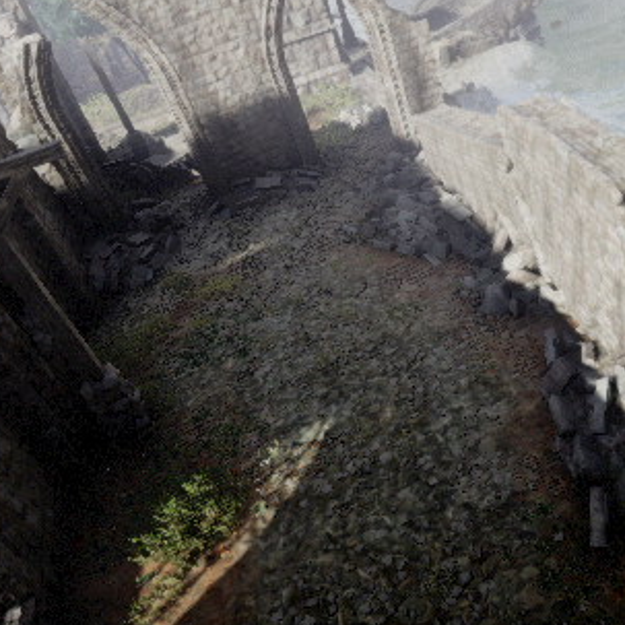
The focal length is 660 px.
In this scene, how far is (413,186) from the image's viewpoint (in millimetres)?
16832

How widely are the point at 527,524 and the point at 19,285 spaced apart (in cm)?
765

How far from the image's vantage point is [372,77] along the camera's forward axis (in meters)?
29.0

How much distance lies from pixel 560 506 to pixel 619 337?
7.62 ft

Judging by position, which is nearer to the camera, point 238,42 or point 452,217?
point 452,217

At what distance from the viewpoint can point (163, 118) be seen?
3294 cm

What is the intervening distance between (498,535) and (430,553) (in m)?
0.82

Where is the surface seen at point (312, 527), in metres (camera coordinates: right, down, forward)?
(0.05, 2.76, 8.49)

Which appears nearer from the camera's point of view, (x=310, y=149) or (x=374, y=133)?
(x=310, y=149)

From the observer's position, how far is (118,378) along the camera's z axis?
36.9ft

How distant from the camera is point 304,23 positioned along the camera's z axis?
28.6 m

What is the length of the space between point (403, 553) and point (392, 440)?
1946 millimetres

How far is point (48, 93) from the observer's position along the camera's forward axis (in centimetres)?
1841

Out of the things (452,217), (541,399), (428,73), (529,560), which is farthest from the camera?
(428,73)

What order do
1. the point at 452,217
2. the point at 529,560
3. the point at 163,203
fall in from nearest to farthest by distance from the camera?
1. the point at 529,560
2. the point at 452,217
3. the point at 163,203

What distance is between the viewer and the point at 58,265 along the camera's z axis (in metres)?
15.7

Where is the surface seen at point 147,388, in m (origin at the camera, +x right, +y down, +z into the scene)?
(-2.83, 1.39, 12.48)

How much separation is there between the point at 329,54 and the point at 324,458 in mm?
23926

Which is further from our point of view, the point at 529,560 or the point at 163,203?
the point at 163,203

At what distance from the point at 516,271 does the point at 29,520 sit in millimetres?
8105

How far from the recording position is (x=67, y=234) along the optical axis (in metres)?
18.4

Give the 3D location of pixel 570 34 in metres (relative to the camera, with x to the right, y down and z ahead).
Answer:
(13.76, -14.79, 33.71)

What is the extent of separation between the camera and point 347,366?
1118cm
